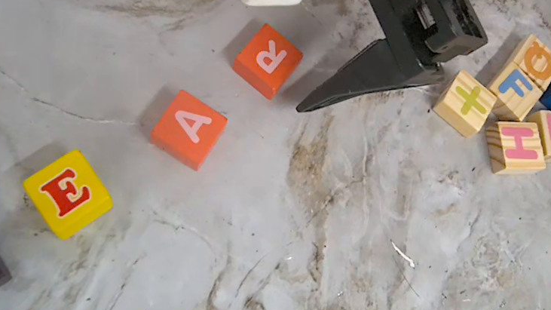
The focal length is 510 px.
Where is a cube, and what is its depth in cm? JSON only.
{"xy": [191, 125], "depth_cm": 27.0}
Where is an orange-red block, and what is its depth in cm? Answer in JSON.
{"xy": [266, 62], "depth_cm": 29.3}
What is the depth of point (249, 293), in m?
0.27
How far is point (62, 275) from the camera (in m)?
0.24
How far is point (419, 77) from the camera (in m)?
0.24
